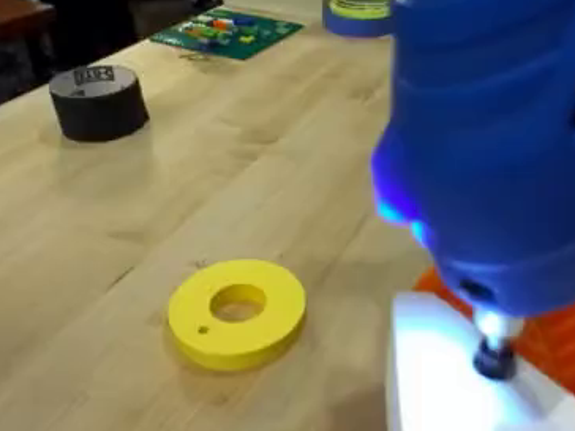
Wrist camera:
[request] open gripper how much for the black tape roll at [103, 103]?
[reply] I'd put it at 0.082 meters.
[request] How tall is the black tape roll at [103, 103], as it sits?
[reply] It stands 0.047 meters high.
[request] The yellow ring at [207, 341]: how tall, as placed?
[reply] Its top is 0.016 meters up.
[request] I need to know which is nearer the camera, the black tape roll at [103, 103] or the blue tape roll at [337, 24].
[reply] the black tape roll
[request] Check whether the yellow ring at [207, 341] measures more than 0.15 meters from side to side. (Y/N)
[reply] N
